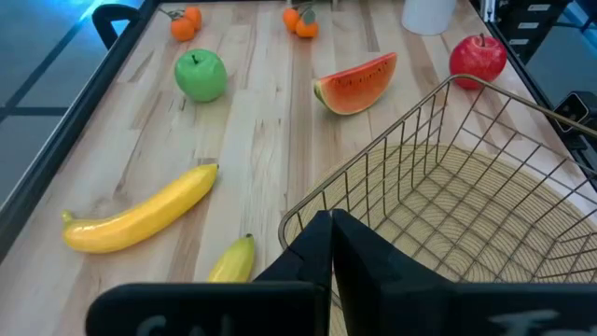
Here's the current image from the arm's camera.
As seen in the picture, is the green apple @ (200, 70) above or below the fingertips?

above

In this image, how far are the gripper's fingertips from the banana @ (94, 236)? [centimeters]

around 33.0 cm

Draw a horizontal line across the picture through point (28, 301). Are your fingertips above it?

yes

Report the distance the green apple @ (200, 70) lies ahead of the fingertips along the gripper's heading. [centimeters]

around 37.9 cm

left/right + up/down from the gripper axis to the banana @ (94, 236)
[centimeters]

left by 23.9 cm, then down by 12.5 cm

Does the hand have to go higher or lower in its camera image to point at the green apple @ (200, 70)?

up

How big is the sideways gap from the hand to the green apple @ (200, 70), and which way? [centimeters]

left by 16.4 cm

